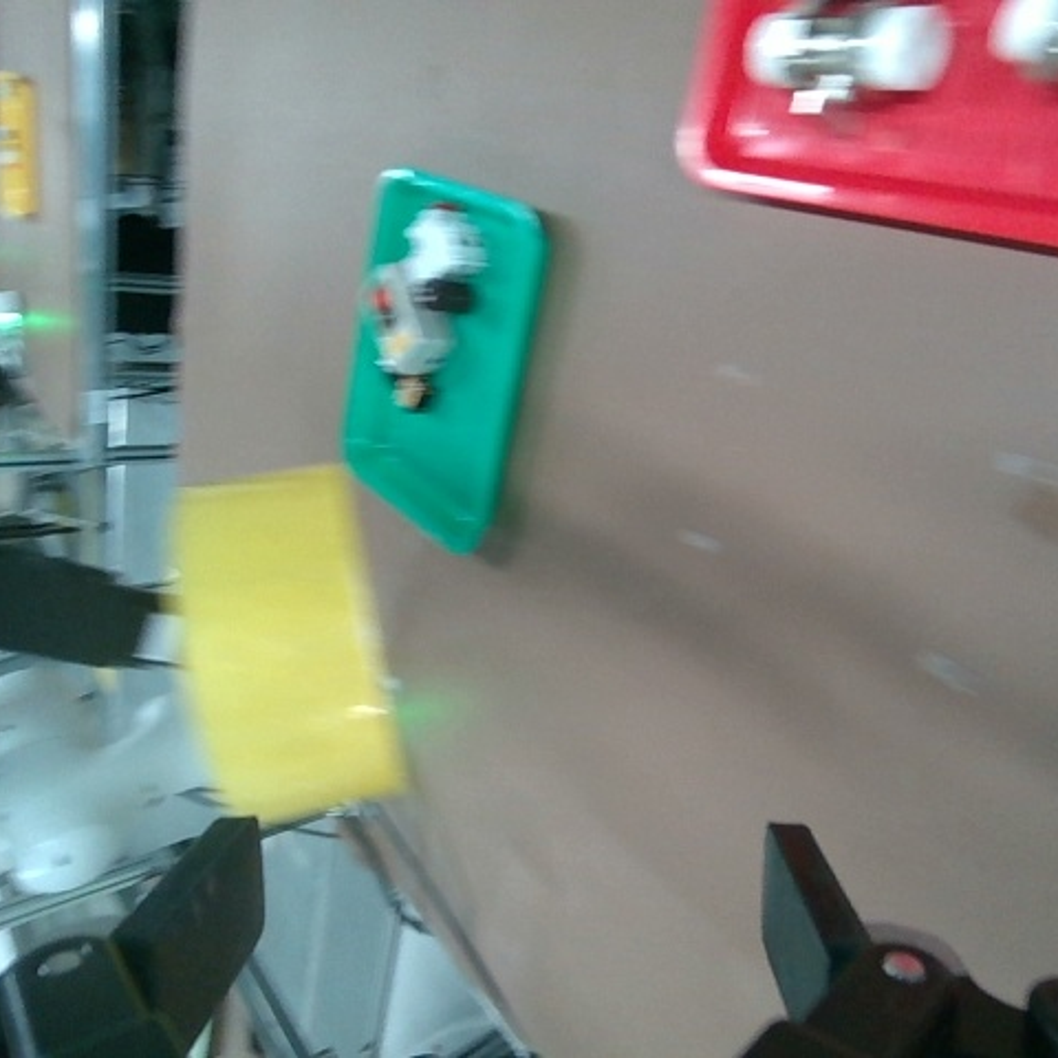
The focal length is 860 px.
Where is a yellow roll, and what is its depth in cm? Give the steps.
Position in the image: (287, 640)
Edges: (248, 478), (312, 810)
Apparent size = √((312 − 248)² + (810 − 478)²) = 338 px
True size ≈ 10.8 cm
Depth = focal length × true size / apparent size = 860 × 10.8 / 338 = 27.5 cm
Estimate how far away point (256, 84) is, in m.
1.126
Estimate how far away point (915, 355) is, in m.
0.511
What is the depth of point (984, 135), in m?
0.465
